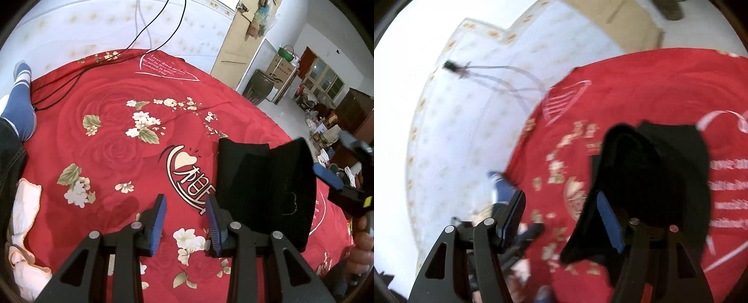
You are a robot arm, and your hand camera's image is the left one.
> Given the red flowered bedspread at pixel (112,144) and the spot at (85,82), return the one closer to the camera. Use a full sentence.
Of the red flowered bedspread at pixel (112,144) and the spot at (85,82), the one in front from the camera's view is the red flowered bedspread at pixel (112,144).
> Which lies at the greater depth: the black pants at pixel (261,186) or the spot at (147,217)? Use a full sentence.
From the camera's viewpoint, the farther of the black pants at pixel (261,186) and the spot at (147,217) is the black pants at pixel (261,186).
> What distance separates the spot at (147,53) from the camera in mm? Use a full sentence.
Measured from the camera, the spot at (147,53) is 381 millimeters away.
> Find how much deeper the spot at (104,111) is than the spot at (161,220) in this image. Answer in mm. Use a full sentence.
The depth offset of the spot at (104,111) relative to the spot at (161,220) is 140 millimeters.
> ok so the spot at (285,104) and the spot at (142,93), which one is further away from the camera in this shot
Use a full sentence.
Between the spot at (142,93) and the spot at (285,104), the one that lies farther from the camera is the spot at (285,104).
